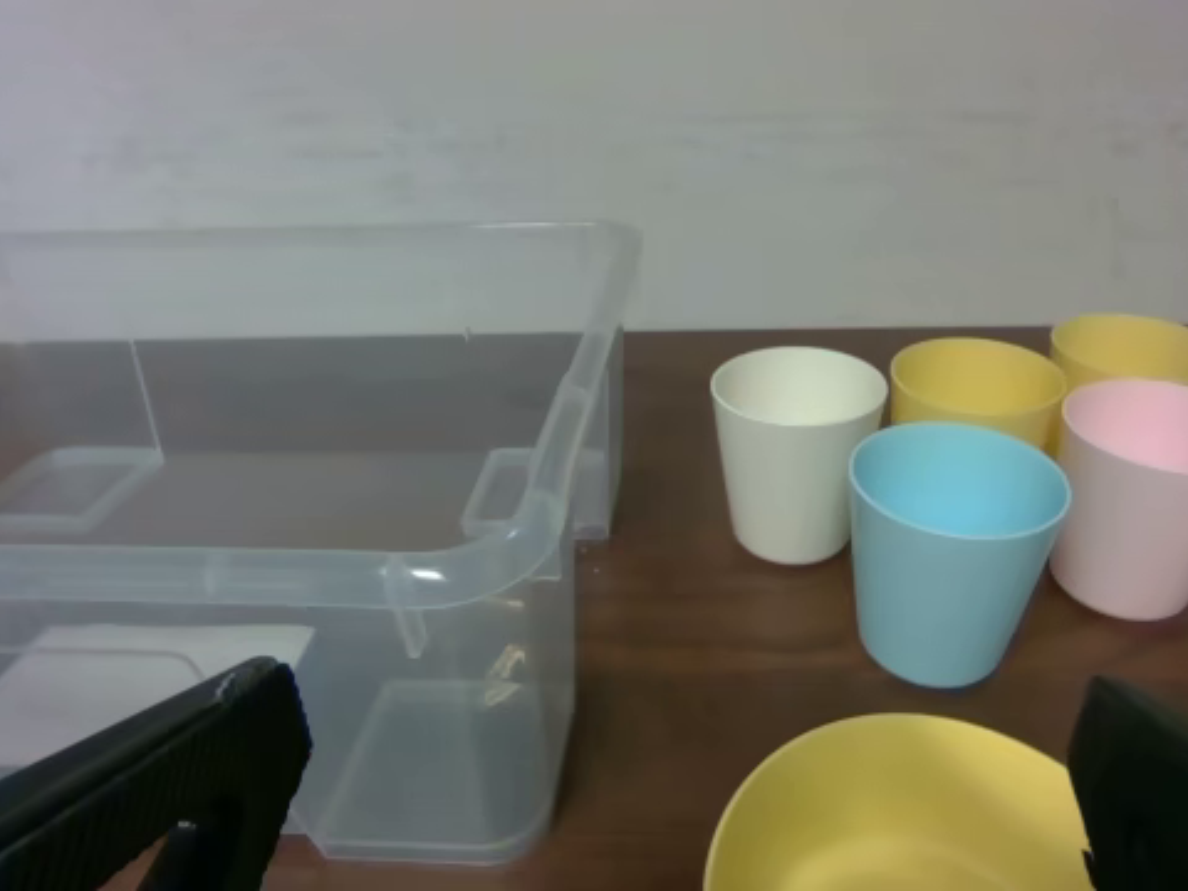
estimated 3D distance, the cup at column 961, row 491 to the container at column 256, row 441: 38.4 cm.
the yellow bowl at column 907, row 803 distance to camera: 24.8 cm.
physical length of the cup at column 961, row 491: 9.9 cm.
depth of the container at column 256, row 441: 46.2 cm.
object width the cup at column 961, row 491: 6.4 cm.
